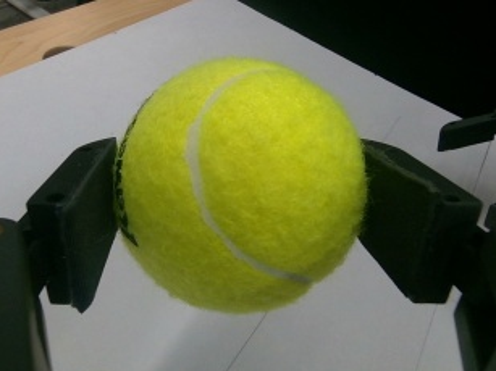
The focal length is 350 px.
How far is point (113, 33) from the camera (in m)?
0.389
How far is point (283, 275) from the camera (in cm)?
8.5
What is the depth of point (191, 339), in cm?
20.3
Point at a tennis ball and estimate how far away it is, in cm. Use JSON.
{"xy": [241, 181], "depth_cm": 7.8}
